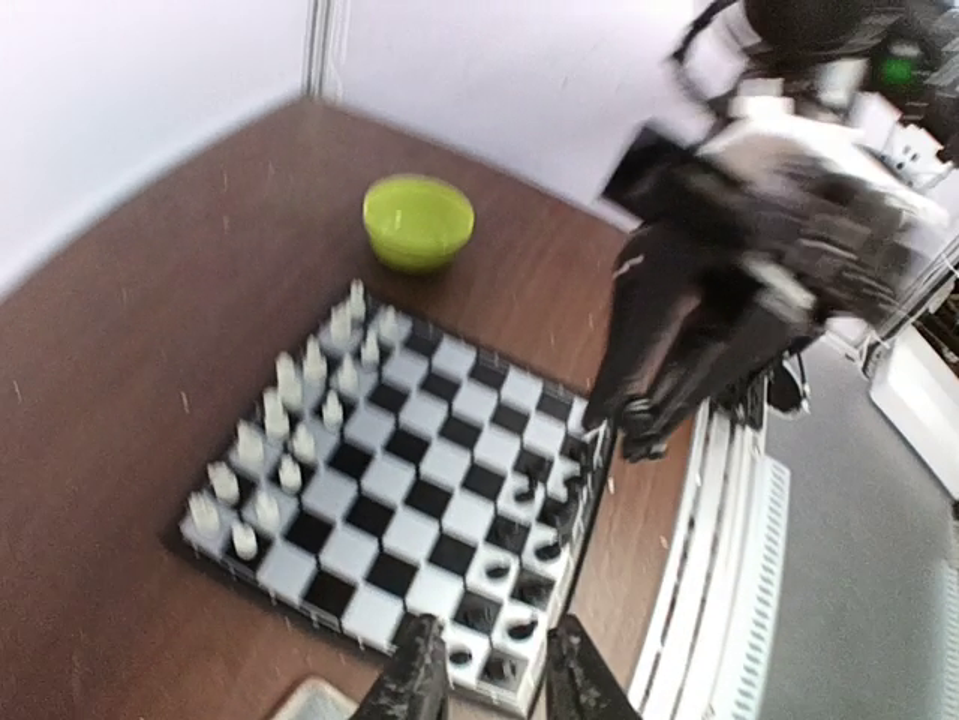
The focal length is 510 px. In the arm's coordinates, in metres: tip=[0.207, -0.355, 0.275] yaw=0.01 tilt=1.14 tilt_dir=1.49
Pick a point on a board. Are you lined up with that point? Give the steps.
Board: at (444, 498)
Going straight down, the gripper lands at: (421, 700)
Offset right in the picture ≈ 0.005 m
Offset up in the picture ≈ 0.145 m
Picture right, in the arm's axes = (cos(yaw), sin(yaw)) = (cos(0.01), sin(0.01)) = (1.000, 0.010)
Picture up, in the arm's axes = (-sin(yaw), cos(yaw)) = (-0.010, 1.000)
Move = offset right * picture right + offset up * picture up = 0.005 * (1.000, 0.010) + 0.145 * (-0.010, 1.000) = (0.004, 0.145) m
New position = tip + move = (0.207, -0.355) + (0.004, 0.145) = (0.211, -0.210) m
Distance to move = sqrt(0.004^2 + 0.145^2) = 0.145 m
Lined up (within 0.02 m)? 0.145 >= 0.02, so no
